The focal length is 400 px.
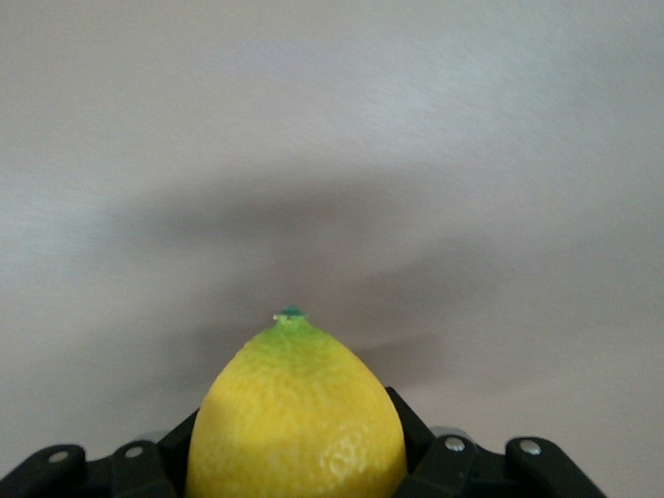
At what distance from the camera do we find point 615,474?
20.7 cm

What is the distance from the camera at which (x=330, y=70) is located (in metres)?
0.168

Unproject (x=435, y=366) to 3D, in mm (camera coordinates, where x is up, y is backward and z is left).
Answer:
(-57, -198, -50)

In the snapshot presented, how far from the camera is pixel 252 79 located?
171 mm

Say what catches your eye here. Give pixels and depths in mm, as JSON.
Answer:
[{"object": "lemon", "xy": [296, 416], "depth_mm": 100}]

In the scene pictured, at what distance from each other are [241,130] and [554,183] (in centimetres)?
14.1

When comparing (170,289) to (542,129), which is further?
(170,289)

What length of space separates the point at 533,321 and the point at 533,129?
0.091 metres

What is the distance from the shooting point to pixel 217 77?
0.561 feet

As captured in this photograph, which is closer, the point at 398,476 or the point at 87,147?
the point at 398,476

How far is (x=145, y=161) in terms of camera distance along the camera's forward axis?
18.1cm

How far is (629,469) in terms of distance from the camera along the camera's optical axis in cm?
20.6

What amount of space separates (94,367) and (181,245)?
83mm

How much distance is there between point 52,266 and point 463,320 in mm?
203

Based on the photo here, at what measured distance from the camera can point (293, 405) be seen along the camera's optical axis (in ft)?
0.335

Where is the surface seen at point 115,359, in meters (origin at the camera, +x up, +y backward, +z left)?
(-0.056, -0.206, 0.113)

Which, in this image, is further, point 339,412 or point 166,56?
point 166,56

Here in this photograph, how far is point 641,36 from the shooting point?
0.527ft
